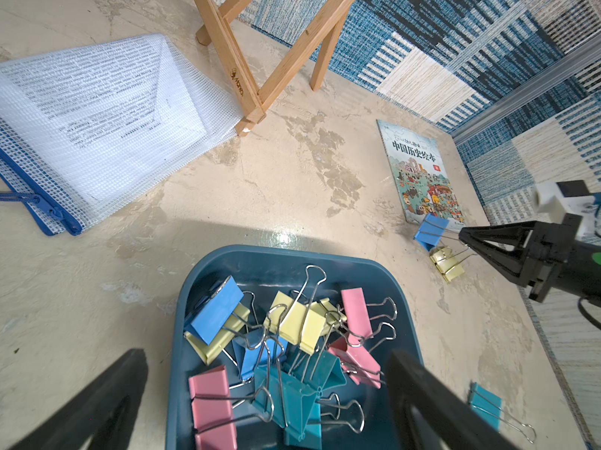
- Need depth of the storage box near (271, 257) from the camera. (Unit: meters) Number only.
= 0.218
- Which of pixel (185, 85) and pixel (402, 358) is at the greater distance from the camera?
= pixel (185, 85)
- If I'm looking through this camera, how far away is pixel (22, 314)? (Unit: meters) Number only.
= 0.154
